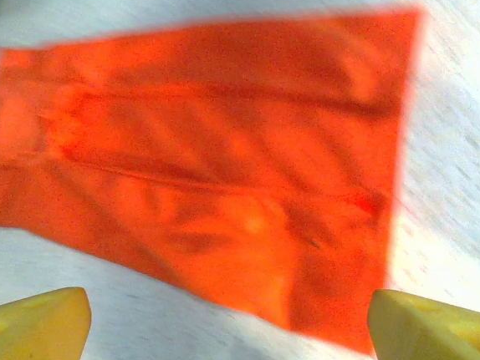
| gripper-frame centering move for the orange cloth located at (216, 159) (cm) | 1 to the left, 4 down |
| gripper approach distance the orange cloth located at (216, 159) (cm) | 22 |
